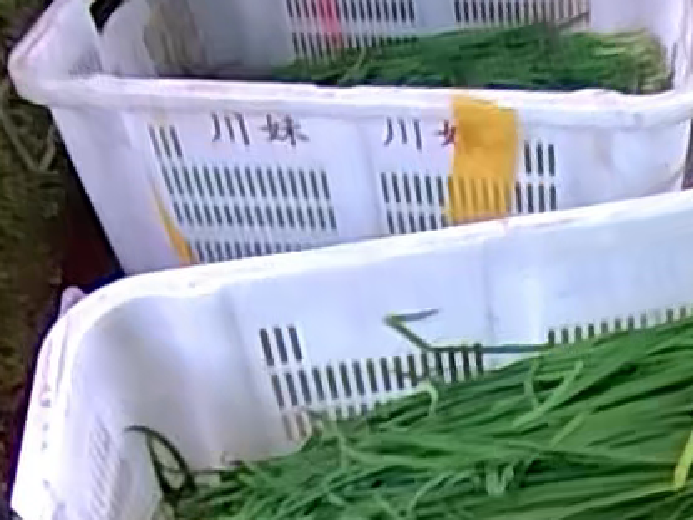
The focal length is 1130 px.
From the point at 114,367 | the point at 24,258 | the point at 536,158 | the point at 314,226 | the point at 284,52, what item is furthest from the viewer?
the point at 284,52

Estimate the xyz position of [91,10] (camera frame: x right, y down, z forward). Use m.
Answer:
(-0.268, -0.262, 1.208)

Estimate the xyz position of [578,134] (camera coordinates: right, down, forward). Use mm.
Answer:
(208, -112, 999)

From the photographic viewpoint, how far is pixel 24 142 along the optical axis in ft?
4.080

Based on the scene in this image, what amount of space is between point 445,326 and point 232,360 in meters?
0.166

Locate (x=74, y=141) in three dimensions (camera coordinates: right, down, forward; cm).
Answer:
(-26.2, -11.5, 112.0)

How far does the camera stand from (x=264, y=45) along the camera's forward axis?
58.70 inches

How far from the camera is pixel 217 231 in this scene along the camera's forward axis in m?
1.197

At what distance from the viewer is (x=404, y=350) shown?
0.899 metres

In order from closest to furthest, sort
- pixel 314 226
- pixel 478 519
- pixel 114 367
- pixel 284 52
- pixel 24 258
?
pixel 478 519, pixel 114 367, pixel 314 226, pixel 24 258, pixel 284 52

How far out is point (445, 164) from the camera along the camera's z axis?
1.056 metres

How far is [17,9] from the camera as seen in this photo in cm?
125.4

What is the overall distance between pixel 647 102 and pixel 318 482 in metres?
0.421

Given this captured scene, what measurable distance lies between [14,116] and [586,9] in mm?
701

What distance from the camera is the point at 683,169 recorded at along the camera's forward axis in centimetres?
102.9

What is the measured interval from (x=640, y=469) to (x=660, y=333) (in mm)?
148

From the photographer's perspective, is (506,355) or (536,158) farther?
(536,158)

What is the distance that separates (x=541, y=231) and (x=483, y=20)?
68.5 centimetres

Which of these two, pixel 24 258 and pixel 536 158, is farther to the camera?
pixel 24 258

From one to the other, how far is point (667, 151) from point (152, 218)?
52.9 centimetres

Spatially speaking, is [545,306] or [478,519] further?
[545,306]

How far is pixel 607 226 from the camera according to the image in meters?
0.838

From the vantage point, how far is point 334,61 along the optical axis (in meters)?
1.458
